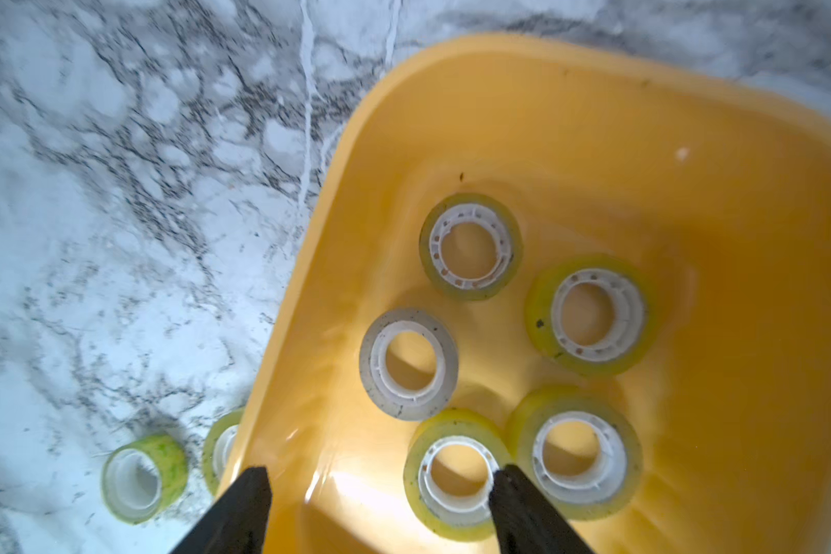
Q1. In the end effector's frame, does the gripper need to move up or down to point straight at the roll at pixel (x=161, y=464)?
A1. down

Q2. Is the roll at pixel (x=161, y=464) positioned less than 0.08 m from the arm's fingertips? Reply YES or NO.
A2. NO

